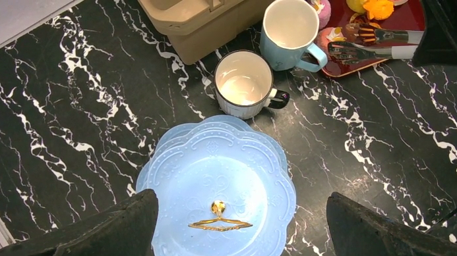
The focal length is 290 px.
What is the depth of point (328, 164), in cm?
51.3
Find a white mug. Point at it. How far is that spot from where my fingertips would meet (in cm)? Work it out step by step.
Where the fingertips would meet: at (240, 194), depth: about 14.9 cm
White mug: at (247, 93), depth: about 42.0 cm
Ahead = object depth - fingertip depth = 42.0 - 14.9 = 27.1 cm
Right of the fingertips: about 0.6 cm
Down from the fingertips: about -11.6 cm
Distance = sqrt(ahead^2 + right^2 + down^2) = sqrt(27.1^2 + 0.6^2 + (-11.6)^2) = 29.5 cm
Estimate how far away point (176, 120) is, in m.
0.506
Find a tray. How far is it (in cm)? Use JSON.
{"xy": [407, 19], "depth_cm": 54.1}
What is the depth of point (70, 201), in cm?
48.5
